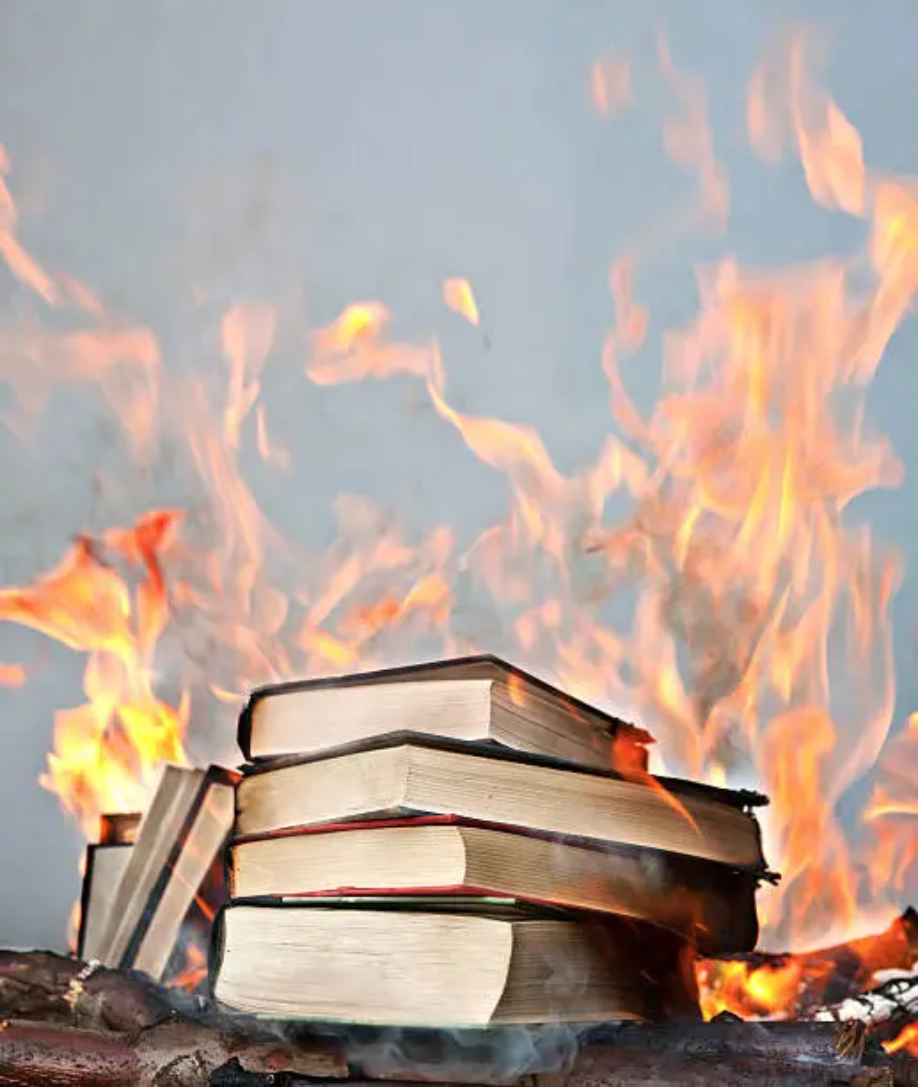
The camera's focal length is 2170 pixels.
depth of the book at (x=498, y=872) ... 92 cm
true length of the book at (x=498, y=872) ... 23 cm
